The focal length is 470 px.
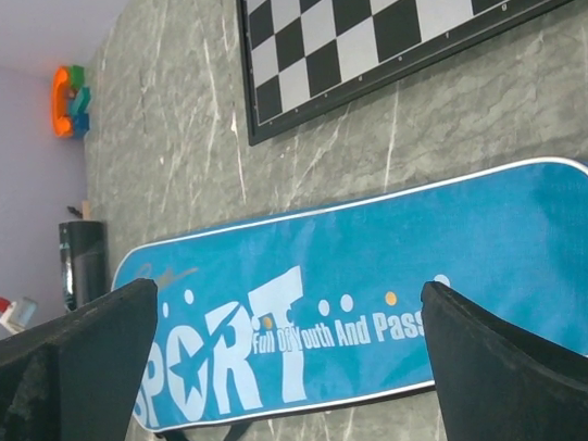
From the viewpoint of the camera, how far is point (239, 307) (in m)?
0.444

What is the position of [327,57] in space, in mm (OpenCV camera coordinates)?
(26, -125, 362)

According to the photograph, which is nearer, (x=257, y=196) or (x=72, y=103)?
(x=257, y=196)

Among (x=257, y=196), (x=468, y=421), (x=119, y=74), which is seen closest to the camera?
(x=468, y=421)

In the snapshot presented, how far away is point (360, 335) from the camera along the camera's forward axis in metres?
0.316

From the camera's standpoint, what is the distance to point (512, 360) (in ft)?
0.268

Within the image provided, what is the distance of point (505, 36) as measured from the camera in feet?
0.905

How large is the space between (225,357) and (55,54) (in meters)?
0.692

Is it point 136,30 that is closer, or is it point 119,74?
point 136,30

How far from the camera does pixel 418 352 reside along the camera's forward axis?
28.3 centimetres

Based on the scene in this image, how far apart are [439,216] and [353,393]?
0.140 meters

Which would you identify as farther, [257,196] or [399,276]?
[257,196]

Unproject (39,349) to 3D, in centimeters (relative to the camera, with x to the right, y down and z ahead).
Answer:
(-4.7, 2.4, 8.7)

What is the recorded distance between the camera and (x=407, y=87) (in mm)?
331

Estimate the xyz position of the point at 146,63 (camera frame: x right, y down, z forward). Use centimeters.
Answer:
(-20.9, -22.2, 67.6)

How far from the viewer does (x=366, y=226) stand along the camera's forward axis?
320 mm

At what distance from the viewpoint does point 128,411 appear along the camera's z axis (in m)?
0.126

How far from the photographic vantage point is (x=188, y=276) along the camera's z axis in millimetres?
516

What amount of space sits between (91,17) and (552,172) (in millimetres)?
763

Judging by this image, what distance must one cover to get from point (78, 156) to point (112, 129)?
202 millimetres

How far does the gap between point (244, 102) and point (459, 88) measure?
248 mm

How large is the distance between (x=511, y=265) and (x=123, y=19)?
2.346ft

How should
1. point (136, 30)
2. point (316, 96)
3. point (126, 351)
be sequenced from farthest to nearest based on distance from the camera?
point (136, 30), point (316, 96), point (126, 351)
